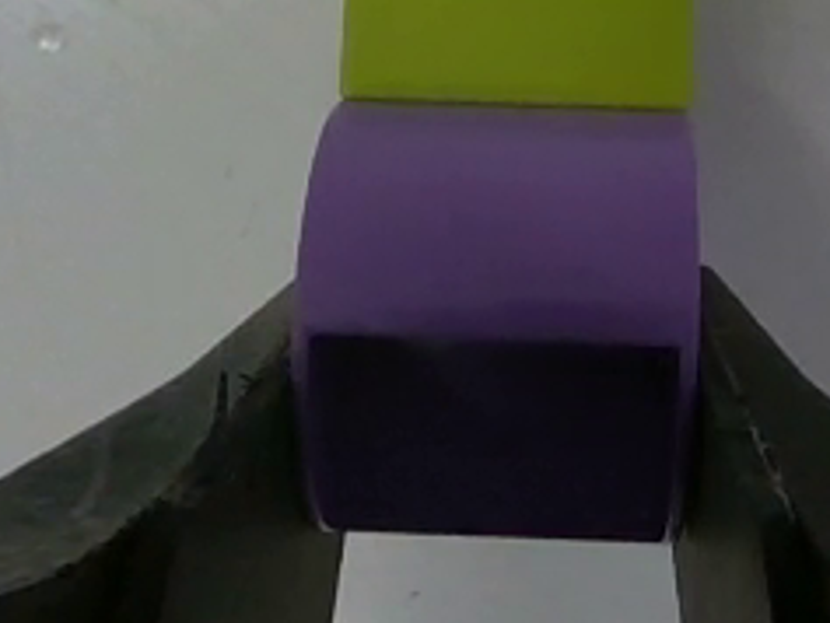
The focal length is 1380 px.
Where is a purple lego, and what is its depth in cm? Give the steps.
Location: (499, 253)
Edge pixels: (490, 532), (504, 108)
Span in the image = √((504 - 490)² + (532 - 108)²) = 424 px
True span ≈ 3.6 cm
Depth = focal length × true span / span in the image = 1380 × 3.6 / 424 = 11.7 cm
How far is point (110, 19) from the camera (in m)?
0.16
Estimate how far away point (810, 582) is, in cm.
6.7
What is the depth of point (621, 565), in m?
0.18
